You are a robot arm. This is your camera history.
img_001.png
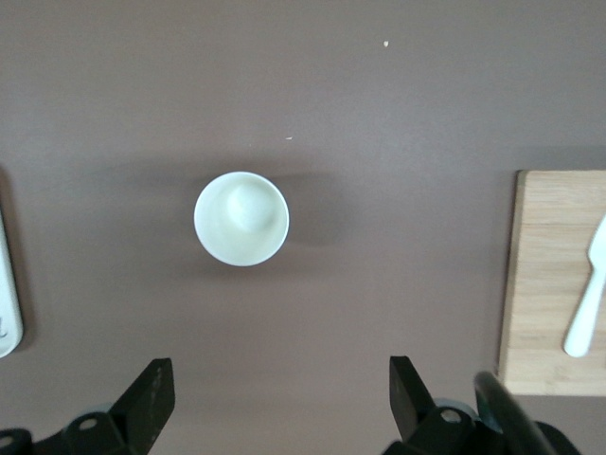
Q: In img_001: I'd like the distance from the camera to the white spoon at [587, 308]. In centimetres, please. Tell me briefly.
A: Roughly 36.6 cm.
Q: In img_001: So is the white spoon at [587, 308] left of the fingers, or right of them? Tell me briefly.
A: right
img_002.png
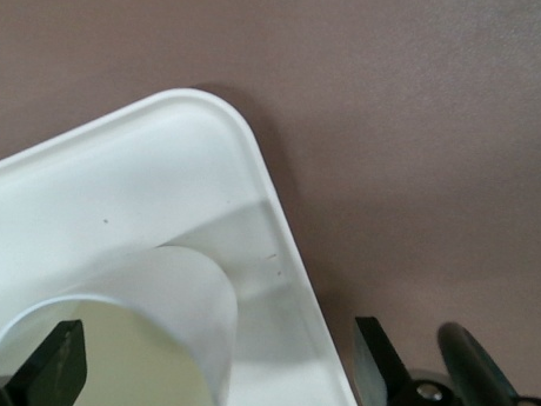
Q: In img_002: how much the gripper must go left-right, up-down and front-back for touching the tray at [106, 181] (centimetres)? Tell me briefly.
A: Move 5.5 cm left, 4.3 cm up and 5.6 cm forward.
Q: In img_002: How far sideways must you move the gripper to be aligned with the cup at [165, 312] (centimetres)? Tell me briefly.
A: It comes to 1.6 cm left.
